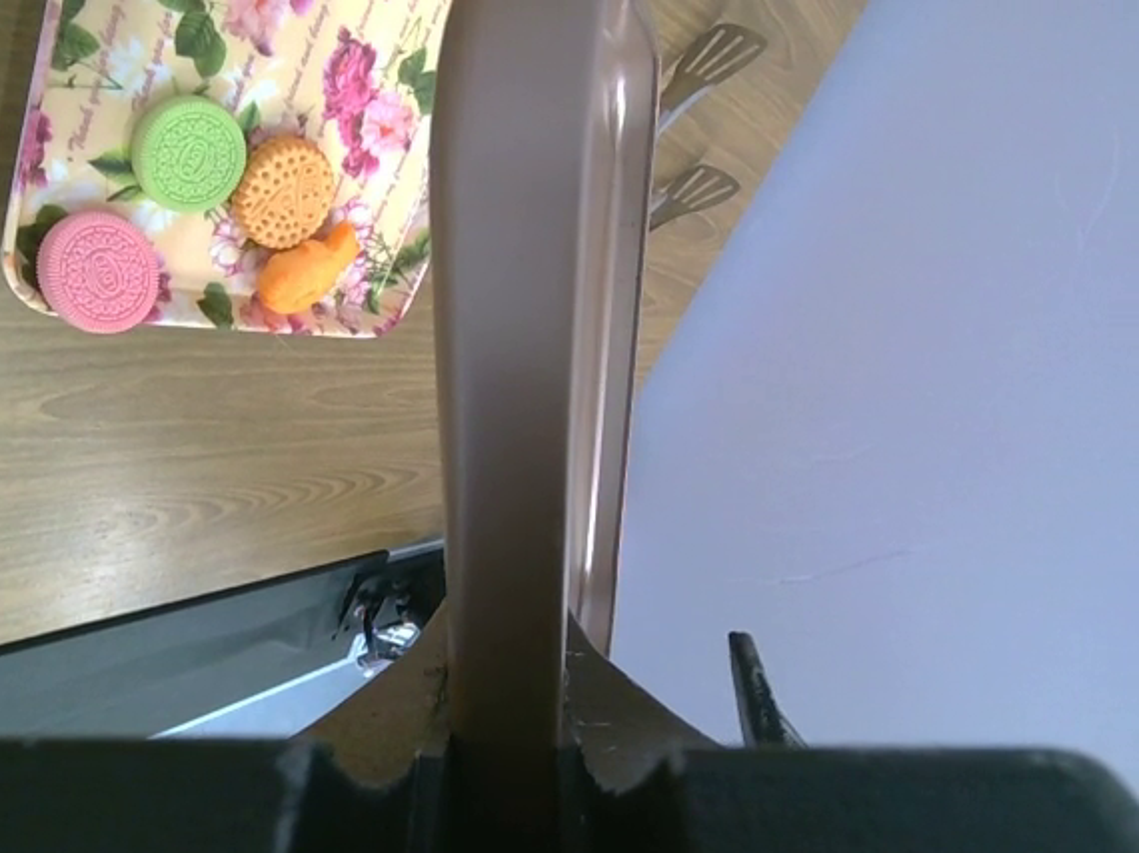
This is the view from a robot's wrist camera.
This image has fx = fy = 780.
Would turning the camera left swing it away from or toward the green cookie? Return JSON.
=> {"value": "toward"}
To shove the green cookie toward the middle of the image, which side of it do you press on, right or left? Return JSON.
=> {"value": "left"}
